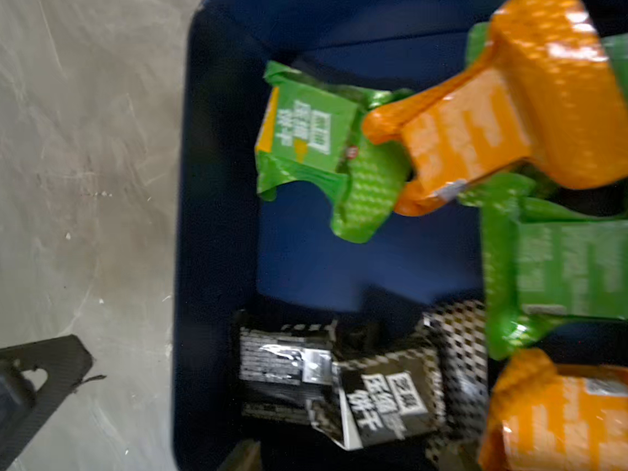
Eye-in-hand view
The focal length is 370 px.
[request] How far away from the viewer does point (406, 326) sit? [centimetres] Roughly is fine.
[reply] about 17 cm
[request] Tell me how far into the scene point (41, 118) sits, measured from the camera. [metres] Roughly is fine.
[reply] about 0.28 m
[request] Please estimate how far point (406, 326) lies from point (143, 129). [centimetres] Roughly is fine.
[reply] about 19 cm
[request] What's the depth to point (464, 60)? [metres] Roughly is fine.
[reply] about 0.16 m
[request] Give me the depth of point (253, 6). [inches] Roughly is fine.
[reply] about 6 in
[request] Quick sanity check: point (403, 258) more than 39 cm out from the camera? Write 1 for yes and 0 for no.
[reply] 0
